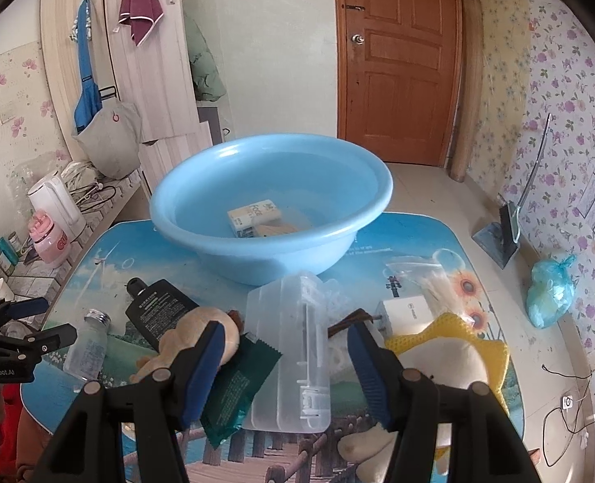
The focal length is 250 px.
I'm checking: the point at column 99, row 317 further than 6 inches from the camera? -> Yep
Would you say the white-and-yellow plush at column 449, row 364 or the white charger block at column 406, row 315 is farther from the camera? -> The white charger block
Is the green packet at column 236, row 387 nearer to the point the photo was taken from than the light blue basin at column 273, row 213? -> Yep
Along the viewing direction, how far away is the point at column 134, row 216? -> ~40.5 inches
